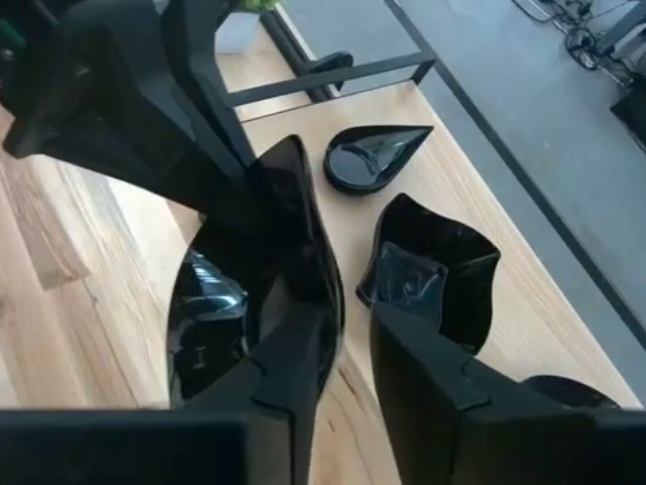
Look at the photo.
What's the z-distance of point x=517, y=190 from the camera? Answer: about 1943 mm
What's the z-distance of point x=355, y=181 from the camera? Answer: about 317 mm
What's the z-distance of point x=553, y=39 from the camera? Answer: about 2567 mm
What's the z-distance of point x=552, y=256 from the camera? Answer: about 1838 mm
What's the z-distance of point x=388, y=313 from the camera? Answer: about 100 mm
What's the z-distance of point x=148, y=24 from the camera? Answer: about 118 mm
